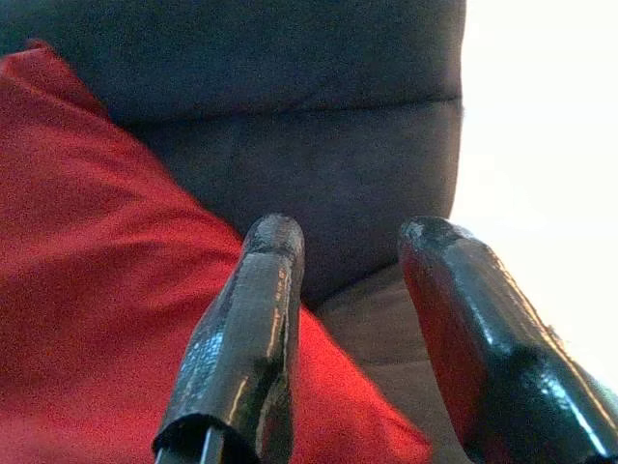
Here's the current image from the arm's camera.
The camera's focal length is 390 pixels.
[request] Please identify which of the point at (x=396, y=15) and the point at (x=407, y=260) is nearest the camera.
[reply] the point at (x=407, y=260)
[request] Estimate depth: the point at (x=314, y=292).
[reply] roughly 48.1 cm
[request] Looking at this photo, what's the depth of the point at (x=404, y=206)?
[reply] roughly 46.1 cm
